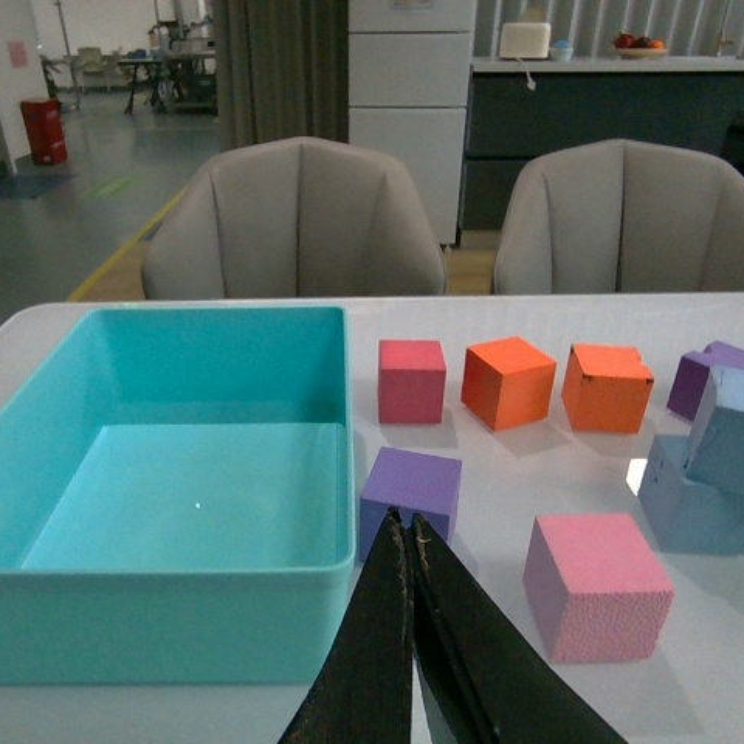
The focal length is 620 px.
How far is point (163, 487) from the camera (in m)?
0.503
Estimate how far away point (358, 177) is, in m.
0.991
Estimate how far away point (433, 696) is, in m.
0.079
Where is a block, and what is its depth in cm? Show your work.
Location: (599, 588)
Edge pixels: (599, 515), (599, 661)
Span in pixels = 661 - 515 = 146 px
Real span ≈ 8.3 cm
Depth = focal length * real span / span in pixels = 620 * 8.3 / 146 = 35.2 cm
